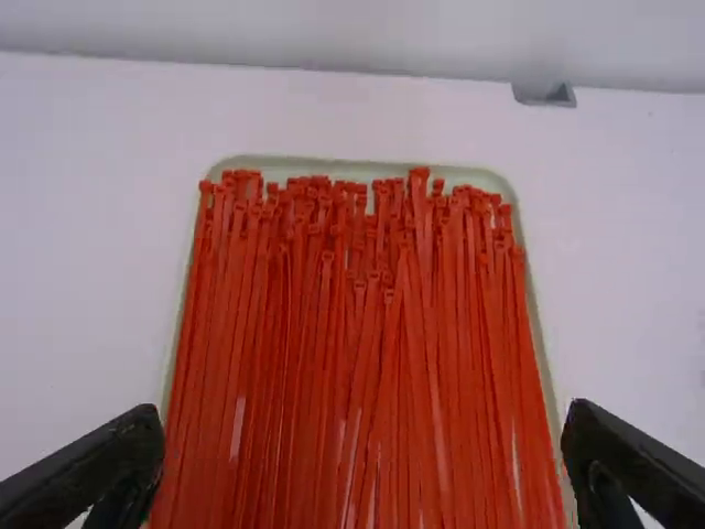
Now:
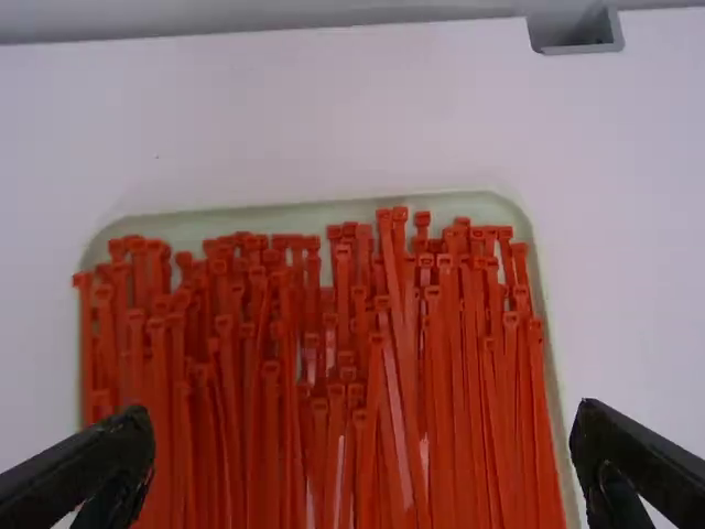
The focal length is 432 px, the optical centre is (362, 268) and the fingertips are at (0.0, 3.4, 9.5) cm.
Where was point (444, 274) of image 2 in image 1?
[453, 211]
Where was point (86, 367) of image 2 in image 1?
[199, 239]
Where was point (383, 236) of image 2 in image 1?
[412, 184]
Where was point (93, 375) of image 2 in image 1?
[202, 245]
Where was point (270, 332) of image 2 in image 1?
[330, 231]
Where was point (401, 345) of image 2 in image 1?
[421, 251]
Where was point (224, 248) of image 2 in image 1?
[302, 182]
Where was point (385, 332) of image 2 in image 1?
[410, 241]
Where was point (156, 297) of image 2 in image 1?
[254, 201]
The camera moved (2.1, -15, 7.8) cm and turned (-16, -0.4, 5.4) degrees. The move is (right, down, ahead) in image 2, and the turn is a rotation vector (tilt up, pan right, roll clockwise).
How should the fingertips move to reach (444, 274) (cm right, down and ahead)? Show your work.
Same point in image 1: (453, 211)
Lens distortion: small
With the camera's turn undone = (453, 211) rotated by (16, 0.4, -5.4) degrees = (452, 70)
Shift in y = 70 − 274 = -204 px
Pixels from centre = 70 − 268 = -198 px
Depth = (focal length × move down − pixels from centre × move ahead) ÷ shift = (432 × (-15) − (-198) × 7.8) ÷ (-204) = (-6480 − (-1544.4)) ÷ (-204) = -4935.6 ÷ (-204) = 24.2 cm
Right of the camera = (x − centre x) × depth ÷ focal length = (444 − 362) × 24.2 ÷ 432 = 4.6 cm
Down from the camera = (y − centre y) × depth ÷ focal length = (274 − 268) × 24.2 ÷ 432 = 0.3 cm
Offset = (right, down, depth) − fingertips = (4.6, 0.3, 24.2) − (0.0, 3.4, 9.5) = (4.6, -3.1, 14.7) cm
Between the fingers? no
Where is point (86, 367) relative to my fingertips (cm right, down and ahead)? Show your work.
Same point in image 1: (199, 239)
Lens distortion: small
With the camera's turn undone = (199, 239) rotated by (16, 0.4, -5.4) degrees = (186, 129)
Shift in y = 129 − 367 = -238 px
Pixels from centre = 129 − 268 = -139 px
Depth = (focal length × move down − pixels from centre × move ahead) ÷ shift = (432 × (-15) − (-139) × 7.8) ÷ (-238) = (-6480 − (-1084.2)) ÷ (-238) = -5395.8 ÷ (-238) = 22.7 cm
Right of the camera ≈ -14.7 cm
Down from the camera ≈ 5.3 cm
Offset = (right, down, depth) − fingertips = (-14.7, 5.3, 22.7) − (0.0, 3.4, 9.5) = (-14.7, 1.9, 13.2) cm
Between the fingers? no
